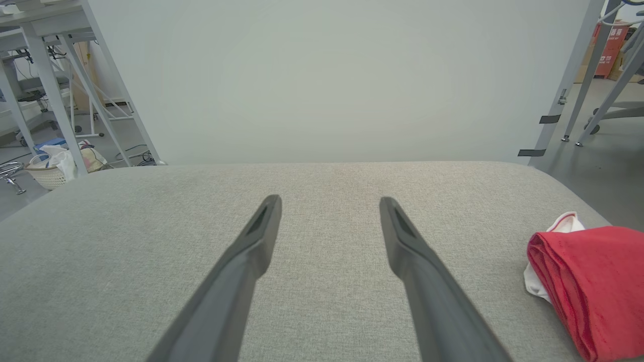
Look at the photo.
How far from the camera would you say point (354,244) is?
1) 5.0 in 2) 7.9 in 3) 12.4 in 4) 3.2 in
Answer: 3
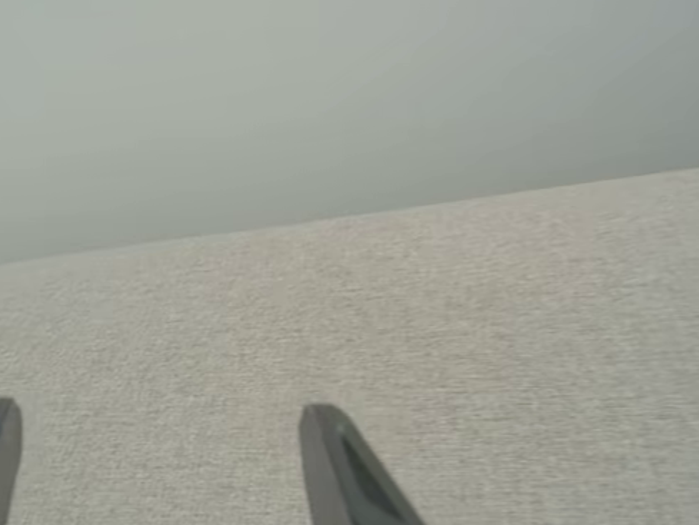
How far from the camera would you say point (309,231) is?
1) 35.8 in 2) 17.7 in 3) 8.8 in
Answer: 2
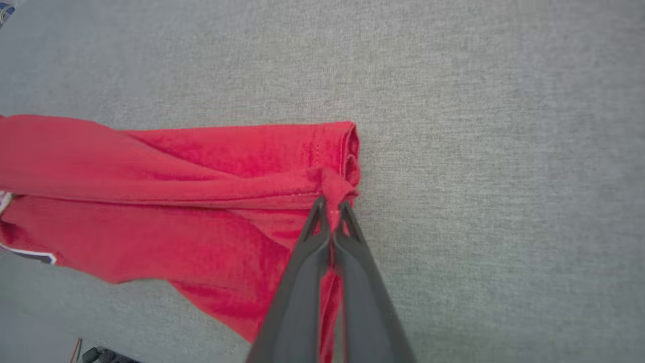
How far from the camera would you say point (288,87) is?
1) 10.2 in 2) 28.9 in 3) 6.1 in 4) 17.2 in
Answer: 3
